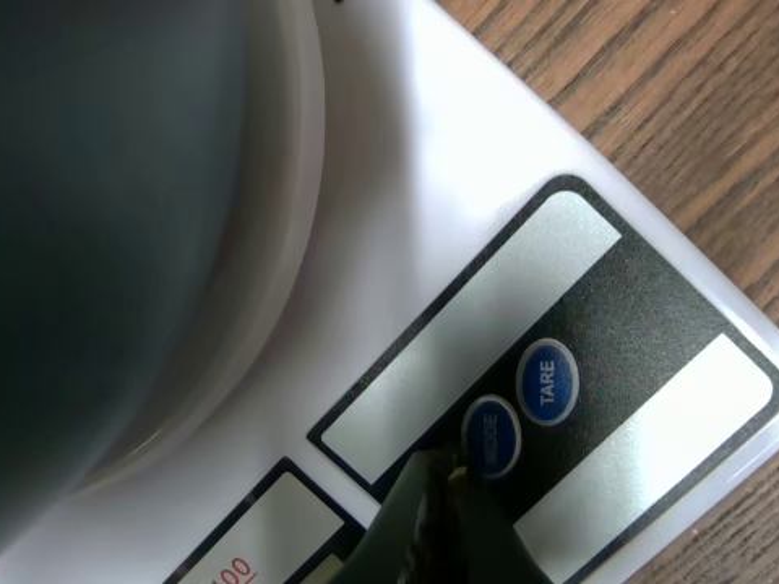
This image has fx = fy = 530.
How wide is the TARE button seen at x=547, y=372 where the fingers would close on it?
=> 0.011m
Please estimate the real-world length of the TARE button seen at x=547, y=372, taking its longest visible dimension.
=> 0.016m
